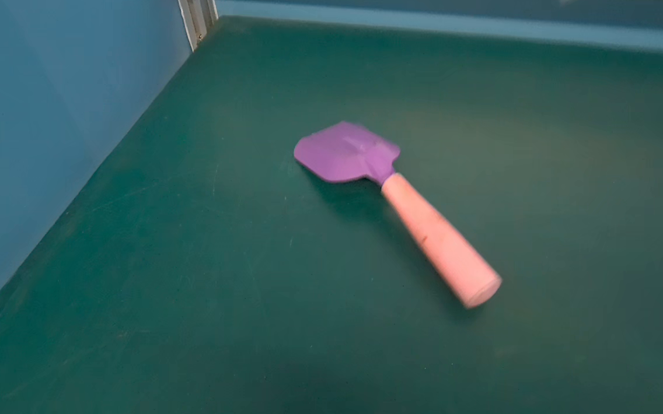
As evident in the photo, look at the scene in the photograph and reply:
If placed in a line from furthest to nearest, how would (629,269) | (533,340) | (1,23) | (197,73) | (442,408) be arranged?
(197,73) > (1,23) > (629,269) > (533,340) > (442,408)

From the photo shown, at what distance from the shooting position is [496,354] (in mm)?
233

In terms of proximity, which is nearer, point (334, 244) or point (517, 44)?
point (334, 244)

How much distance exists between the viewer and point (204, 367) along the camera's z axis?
226 mm

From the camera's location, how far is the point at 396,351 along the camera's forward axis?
0.764 feet

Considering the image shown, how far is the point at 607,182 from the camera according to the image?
321 mm

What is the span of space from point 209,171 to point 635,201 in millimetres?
329

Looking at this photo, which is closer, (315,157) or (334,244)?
(334,244)

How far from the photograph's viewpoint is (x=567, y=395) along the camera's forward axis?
218mm

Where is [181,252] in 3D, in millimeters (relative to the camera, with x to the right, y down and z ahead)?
(-112, 33, 281)

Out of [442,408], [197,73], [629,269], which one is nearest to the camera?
[442,408]

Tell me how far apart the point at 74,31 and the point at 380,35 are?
1.019 feet

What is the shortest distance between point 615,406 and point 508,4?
0.372 m

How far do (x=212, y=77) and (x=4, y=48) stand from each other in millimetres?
176

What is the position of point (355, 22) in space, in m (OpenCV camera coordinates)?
(0.025, -0.195, 0.486)

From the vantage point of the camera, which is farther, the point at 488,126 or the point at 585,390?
the point at 488,126

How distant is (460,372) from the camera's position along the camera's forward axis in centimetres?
22.6

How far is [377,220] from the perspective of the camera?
0.976 ft

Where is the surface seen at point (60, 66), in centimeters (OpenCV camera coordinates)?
(-24.9, -11.9, 35.8)

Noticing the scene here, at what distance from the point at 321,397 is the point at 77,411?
0.473 ft

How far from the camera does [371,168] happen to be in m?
0.297

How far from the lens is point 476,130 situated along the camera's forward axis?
36.2cm

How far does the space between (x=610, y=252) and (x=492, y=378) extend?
0.417ft
